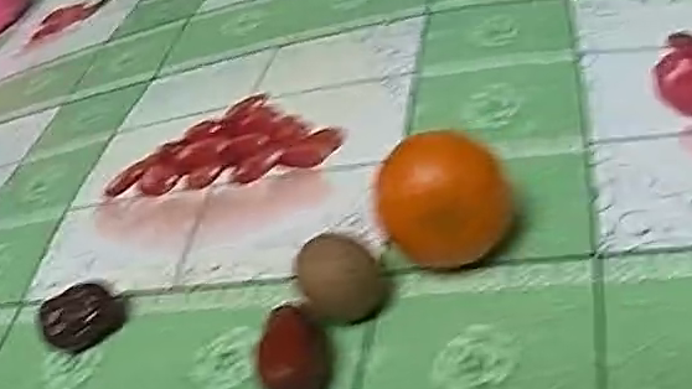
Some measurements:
Q: Would shifting the dark wrinkled fruit at x=79, y=319 a little to the right in the picture bring it closer to the greenish-brown fruit at x=337, y=275 there?
A) yes
B) no
A: A
Q: If the image were mistakenly rotated a full 360 degrees, which side of centre would the dark wrinkled fruit at x=79, y=319 land on, left or right?
A) left
B) right
A: A
